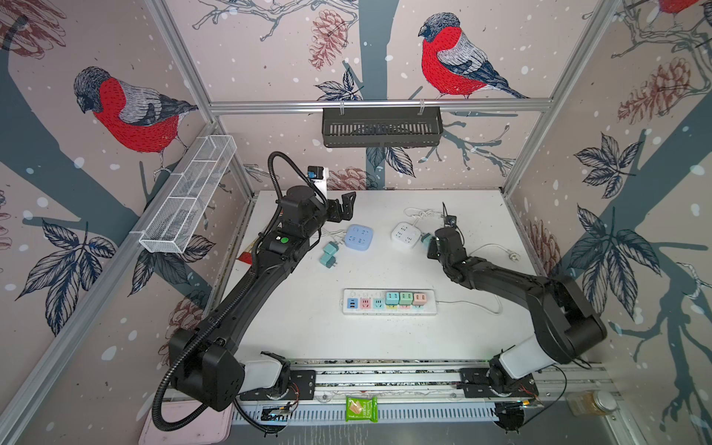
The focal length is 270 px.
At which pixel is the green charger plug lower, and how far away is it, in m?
(405, 298), 0.834 m
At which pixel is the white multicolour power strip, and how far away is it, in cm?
(372, 302), 87.6 cm
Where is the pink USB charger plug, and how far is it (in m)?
(419, 299), 0.833 m
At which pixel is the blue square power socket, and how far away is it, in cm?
(359, 237), 104.2 cm
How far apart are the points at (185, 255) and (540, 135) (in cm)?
131.6
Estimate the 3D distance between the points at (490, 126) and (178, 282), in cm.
120.4
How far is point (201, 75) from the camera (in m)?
0.880
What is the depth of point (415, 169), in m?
1.200
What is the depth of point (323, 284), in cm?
95.1
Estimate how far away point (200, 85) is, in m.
0.881
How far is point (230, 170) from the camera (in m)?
1.136
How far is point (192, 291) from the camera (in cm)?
88.3
